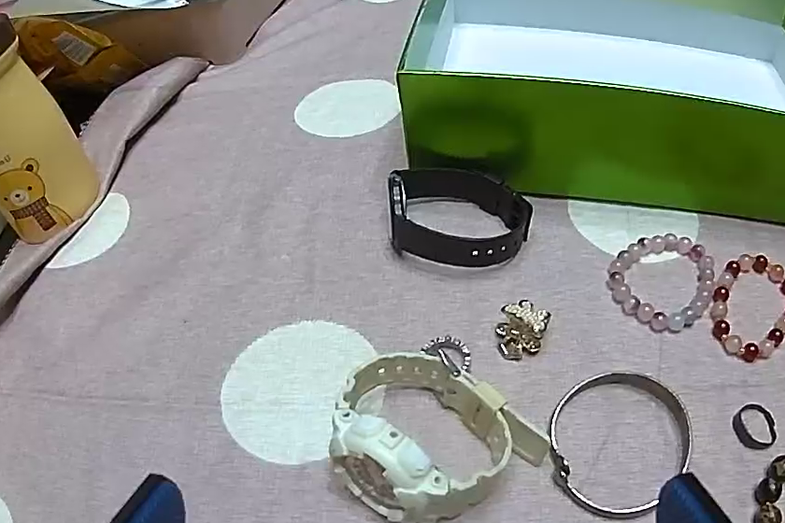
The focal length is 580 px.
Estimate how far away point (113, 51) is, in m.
0.366
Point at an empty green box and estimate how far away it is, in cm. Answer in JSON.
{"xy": [642, 150], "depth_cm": 25.9}
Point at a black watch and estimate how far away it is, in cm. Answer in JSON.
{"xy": [461, 214], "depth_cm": 29.4}
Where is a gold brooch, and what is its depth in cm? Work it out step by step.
Position in the image: (522, 328)
Edge pixels: (509, 361), (530, 302)
Apparent span = √((530 - 509)² + (361 - 302)²) = 63 px
Real span ≈ 2.7 cm
Distance = focal length × real span / apparent span = 580 × 2.7 / 63 = 24.9 cm
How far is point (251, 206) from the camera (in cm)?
30.9
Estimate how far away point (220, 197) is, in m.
0.316
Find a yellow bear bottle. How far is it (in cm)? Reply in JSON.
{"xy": [16, 141], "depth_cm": 26.0}
